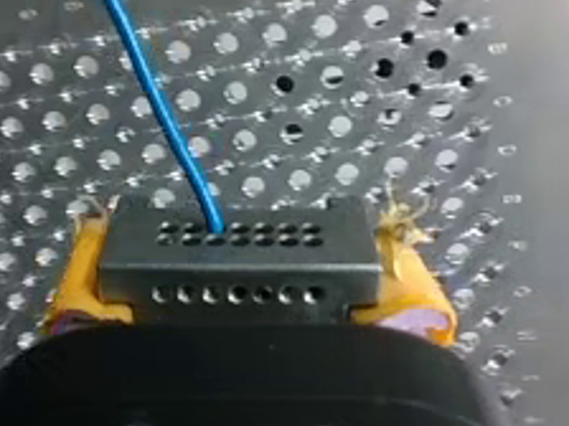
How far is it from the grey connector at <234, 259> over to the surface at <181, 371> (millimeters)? 33
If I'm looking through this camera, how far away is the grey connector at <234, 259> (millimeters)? 113
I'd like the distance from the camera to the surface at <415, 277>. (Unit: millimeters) 121
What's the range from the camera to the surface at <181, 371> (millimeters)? 81
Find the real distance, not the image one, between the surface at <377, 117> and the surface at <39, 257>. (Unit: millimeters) 164
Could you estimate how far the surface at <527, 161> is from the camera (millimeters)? 309
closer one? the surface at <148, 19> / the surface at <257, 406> surface at <257, 406>
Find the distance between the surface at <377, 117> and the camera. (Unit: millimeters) 309
